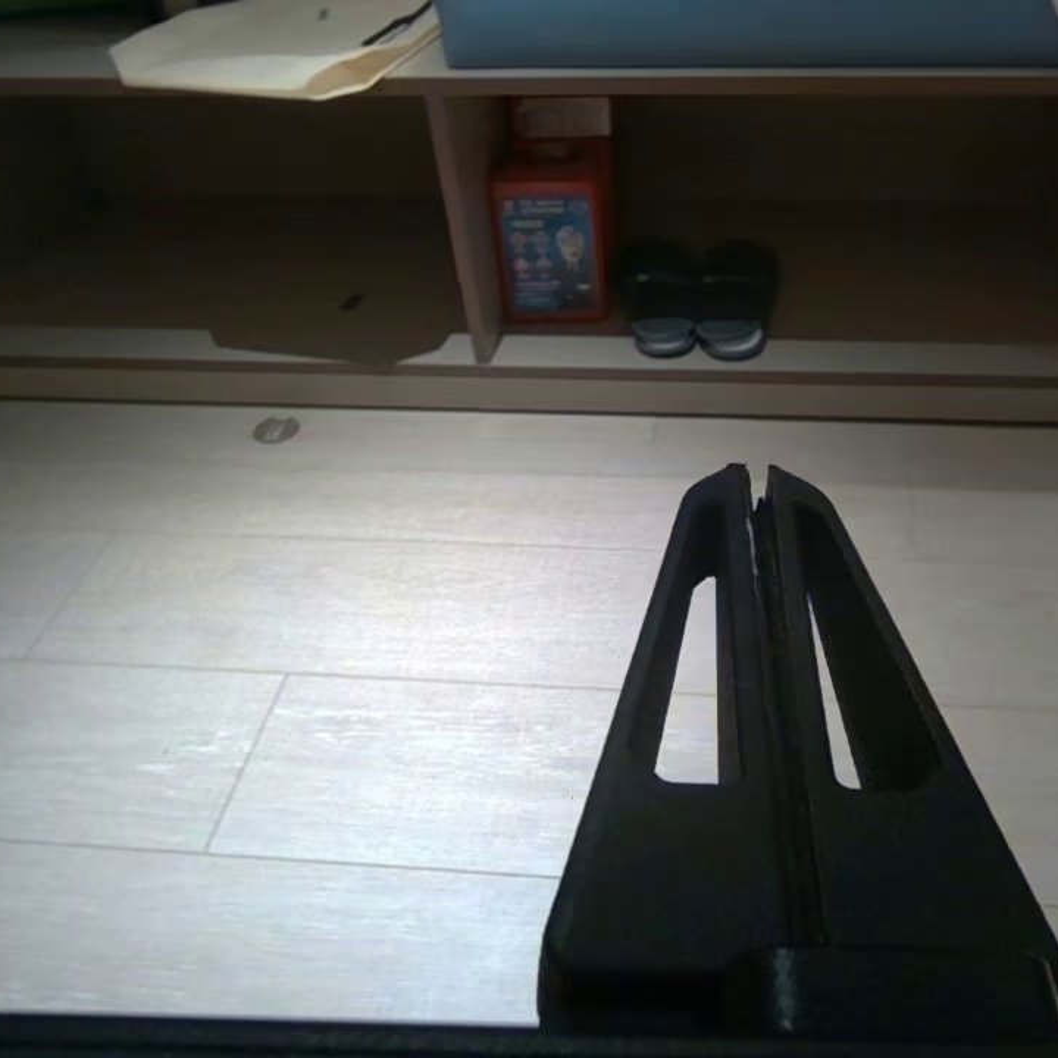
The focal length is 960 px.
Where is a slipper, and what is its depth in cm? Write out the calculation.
Pixel: (742, 266)
Edges: (701, 296), (772, 306)
Size in pixels = √((772 − 701)² + (306 − 296)²) = 72 px
Real size ≈ 9.5 cm
Distance from the camera = focal length × real size / size in pixels = 960 × 9.5 / 72 = 126.7 cm
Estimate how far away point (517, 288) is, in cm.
125.6
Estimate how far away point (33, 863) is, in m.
0.810
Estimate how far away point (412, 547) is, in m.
1.085
